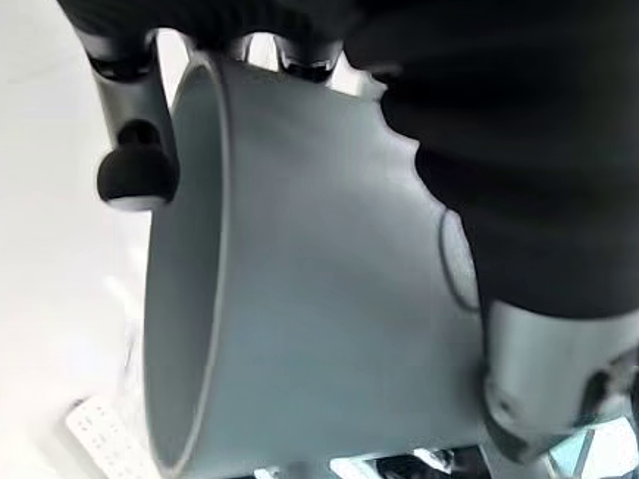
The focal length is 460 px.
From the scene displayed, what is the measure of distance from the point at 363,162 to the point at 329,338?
0.037m

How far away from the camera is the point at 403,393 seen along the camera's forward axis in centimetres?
9.3

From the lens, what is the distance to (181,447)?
108 millimetres

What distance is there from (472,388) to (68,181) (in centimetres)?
86.8

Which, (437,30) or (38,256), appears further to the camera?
(38,256)

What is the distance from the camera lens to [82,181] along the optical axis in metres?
0.824

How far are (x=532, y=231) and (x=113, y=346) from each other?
2.722 feet

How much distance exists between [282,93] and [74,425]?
781mm

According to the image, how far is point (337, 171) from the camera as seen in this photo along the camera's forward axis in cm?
9.3

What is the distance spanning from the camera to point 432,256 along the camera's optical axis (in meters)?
0.097

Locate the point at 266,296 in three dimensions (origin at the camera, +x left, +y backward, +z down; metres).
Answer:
(0.010, -0.080, 0.010)

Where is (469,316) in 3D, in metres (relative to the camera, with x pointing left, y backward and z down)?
(-0.032, -0.099, 0.017)

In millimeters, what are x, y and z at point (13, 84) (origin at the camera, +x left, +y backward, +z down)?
(539, -802, -272)

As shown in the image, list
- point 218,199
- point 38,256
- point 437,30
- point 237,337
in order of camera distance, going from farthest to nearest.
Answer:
point 38,256 → point 218,199 → point 237,337 → point 437,30

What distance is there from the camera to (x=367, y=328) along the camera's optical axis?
0.089 meters

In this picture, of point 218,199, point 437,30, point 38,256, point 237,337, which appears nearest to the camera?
point 437,30

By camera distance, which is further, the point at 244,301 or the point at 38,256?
the point at 38,256

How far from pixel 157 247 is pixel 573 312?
124mm

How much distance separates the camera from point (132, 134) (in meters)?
0.111

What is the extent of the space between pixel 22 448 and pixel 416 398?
2.566ft

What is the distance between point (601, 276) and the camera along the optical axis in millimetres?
63

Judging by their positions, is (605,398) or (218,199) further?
(218,199)

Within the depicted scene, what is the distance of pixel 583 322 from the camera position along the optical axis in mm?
69
